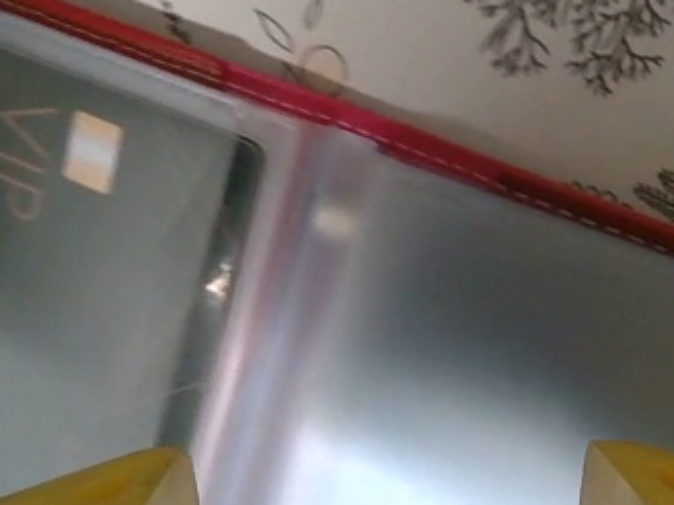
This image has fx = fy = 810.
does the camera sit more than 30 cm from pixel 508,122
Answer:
No
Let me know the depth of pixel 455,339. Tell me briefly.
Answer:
11.2 cm from the camera.
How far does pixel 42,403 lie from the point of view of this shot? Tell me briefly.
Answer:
Around 15.0 cm.
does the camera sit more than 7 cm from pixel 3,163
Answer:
Yes
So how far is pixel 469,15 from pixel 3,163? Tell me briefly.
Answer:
Around 8.4 cm, point to point.
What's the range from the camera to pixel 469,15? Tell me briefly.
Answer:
Roughly 10.4 cm from the viewpoint.
